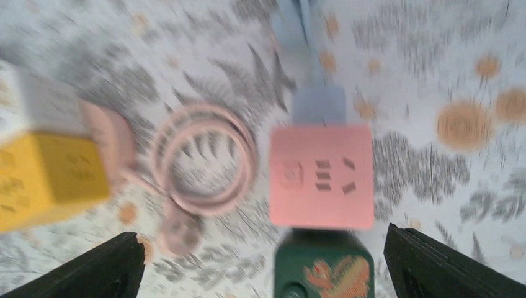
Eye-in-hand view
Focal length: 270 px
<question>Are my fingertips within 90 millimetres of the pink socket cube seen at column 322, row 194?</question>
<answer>Yes</answer>
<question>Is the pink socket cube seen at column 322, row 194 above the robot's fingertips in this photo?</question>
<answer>Yes</answer>
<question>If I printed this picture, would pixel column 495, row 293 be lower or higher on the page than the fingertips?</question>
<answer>Lower</answer>
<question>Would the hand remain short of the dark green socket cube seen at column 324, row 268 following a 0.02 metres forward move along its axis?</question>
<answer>Yes</answer>
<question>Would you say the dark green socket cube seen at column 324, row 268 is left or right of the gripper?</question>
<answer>Right</answer>
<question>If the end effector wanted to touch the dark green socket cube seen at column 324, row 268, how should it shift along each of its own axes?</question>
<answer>Right: 31 millimetres; down: 51 millimetres; forward: 35 millimetres</answer>
